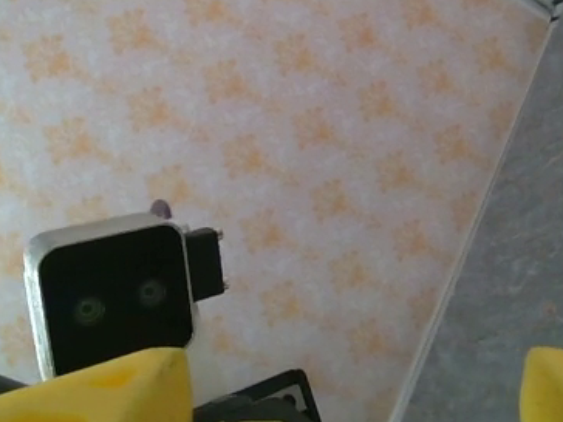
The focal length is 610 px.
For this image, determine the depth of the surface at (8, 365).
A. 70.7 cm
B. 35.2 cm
A
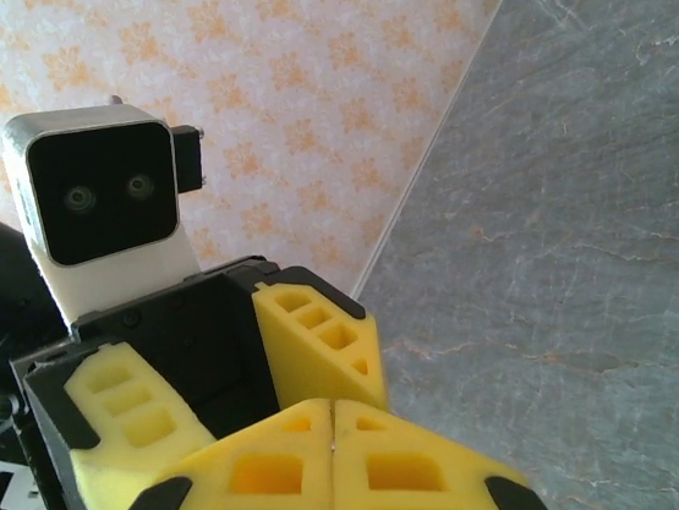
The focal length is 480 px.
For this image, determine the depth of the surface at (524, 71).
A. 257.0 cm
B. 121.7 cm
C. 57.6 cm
C
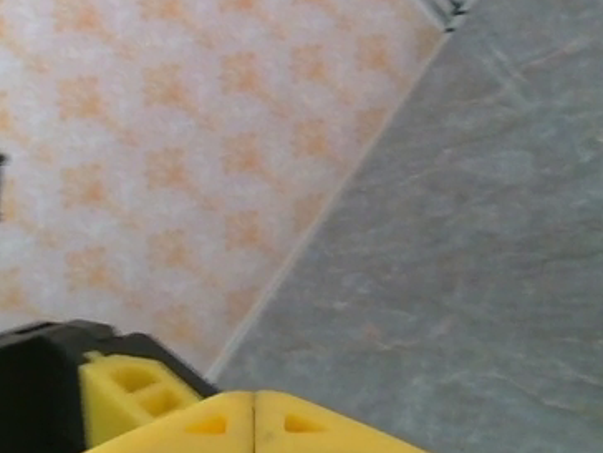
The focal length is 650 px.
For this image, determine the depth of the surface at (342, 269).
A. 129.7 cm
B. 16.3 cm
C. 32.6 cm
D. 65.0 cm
D
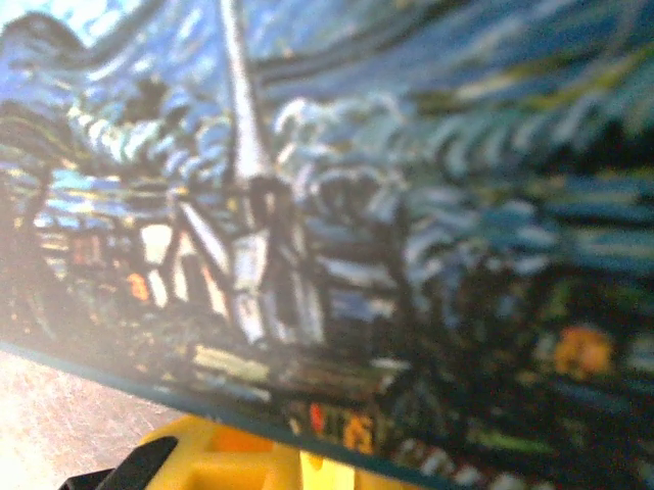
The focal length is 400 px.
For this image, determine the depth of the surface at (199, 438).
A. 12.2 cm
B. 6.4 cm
B
